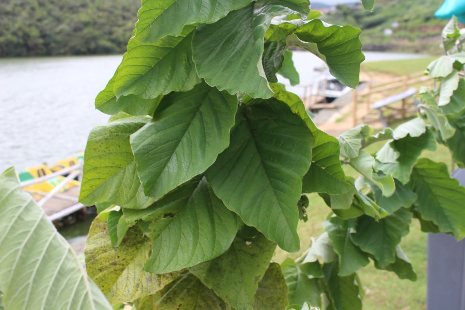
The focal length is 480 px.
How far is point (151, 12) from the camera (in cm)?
64.1
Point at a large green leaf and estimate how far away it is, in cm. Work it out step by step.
Position in the image: (265, 169)
Edge pixels: (264, 101), (268, 238)
Apparent span = sqrt((268 - 264)^2 + (238 - 101)^2) = 137 px
Real span: about 19.1 cm
Distance from the camera = focal length * real span / apparent span = 480 * 19.1 / 137 = 66.9 cm
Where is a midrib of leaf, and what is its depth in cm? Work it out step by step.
Position in the image: (266, 173)
Edge pixels: (246, 118), (291, 235)
Apparent span = sqrt((291 - 246)^2 + (235 - 118)^2) = 125 px
Real span: about 17.8 cm
Distance from the camera = focal length * real span / apparent span = 480 * 17.8 / 125 = 68.4 cm
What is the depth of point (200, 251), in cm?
67.1
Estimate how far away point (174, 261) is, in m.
0.668
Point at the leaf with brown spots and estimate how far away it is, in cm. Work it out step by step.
Position in the image: (121, 264)
Edge pixels: (89, 235), (154, 293)
Apparent span = sqrt((154 - 89)^2 + (293 - 235)^2) = 87 px
Real span: about 12.7 cm
Distance from the camera = focal length * real span / apparent span = 480 * 12.7 / 87 = 70.1 cm
